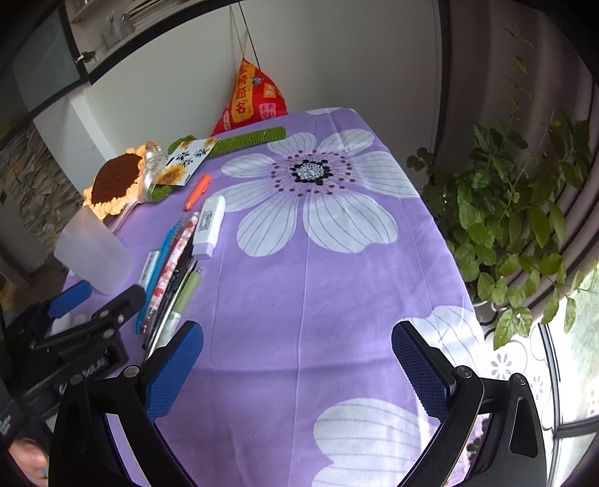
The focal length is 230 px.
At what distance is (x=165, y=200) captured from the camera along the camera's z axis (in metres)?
0.304

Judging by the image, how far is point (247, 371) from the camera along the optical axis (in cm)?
15.1

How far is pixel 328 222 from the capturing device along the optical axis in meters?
0.217

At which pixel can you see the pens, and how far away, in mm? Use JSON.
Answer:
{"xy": [175, 279], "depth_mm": 200}

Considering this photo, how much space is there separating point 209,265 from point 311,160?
0.588 feet

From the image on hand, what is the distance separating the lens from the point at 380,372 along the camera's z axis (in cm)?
13.3

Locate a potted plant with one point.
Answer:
[513,225]

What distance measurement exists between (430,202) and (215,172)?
46.3cm

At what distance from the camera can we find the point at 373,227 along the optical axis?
0.203 m

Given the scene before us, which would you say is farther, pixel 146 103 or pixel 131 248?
pixel 146 103

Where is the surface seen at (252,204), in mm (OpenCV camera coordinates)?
(-51, -58, 254)

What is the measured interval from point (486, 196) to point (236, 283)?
1.435 ft

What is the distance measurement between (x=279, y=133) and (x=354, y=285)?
0.895ft

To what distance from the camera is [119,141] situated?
1.707ft

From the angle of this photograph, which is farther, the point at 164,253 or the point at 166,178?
the point at 166,178

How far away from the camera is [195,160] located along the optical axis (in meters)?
0.306

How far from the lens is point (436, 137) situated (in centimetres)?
63.6

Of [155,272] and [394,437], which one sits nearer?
[394,437]

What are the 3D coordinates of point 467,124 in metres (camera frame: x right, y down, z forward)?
(0.525, -0.404, 0.481)
